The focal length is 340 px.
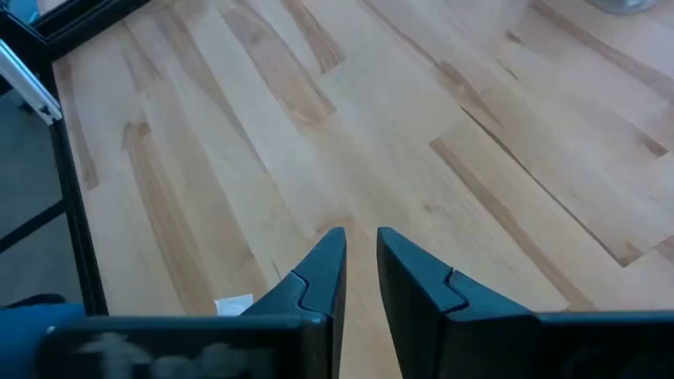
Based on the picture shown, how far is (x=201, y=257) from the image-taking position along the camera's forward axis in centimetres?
30.1

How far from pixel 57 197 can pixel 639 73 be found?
1.930m

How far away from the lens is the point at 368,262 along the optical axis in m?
0.267

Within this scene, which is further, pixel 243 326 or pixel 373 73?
pixel 373 73

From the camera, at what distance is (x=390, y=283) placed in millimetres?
92

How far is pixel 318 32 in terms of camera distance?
37.3 cm

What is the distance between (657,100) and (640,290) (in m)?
0.150

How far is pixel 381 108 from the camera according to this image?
31.8 centimetres

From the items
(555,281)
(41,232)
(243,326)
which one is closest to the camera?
(243,326)

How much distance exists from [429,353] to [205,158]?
0.317 meters

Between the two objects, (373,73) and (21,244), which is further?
(21,244)

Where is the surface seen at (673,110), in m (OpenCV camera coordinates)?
(0.257, -0.059, 0.258)

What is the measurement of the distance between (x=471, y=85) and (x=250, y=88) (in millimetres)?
221

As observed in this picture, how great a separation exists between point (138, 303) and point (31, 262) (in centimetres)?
156.0

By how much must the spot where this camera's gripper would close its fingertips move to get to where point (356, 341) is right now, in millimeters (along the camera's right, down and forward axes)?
(5, 93, 139)

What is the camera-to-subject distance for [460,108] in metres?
0.299

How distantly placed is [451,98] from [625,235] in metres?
0.165

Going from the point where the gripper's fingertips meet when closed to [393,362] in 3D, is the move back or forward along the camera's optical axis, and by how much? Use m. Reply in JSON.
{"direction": "forward", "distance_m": 0.128}

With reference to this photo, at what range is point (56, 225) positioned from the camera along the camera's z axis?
1.447 m

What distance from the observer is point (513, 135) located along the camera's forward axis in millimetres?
280

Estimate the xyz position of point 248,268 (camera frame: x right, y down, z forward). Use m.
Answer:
(-0.073, 0.069, 0.288)

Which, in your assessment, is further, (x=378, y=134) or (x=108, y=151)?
(x=108, y=151)

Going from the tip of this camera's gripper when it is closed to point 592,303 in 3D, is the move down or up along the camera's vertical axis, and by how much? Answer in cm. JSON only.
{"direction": "down", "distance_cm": 5.8}

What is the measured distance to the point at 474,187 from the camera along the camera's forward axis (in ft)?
0.887

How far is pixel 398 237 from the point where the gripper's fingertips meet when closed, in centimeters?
1.4

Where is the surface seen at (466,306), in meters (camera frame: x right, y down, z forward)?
(0.023, 0.021, 0.061)

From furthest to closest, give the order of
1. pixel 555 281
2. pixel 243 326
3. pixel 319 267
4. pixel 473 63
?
1. pixel 473 63
2. pixel 555 281
3. pixel 319 267
4. pixel 243 326
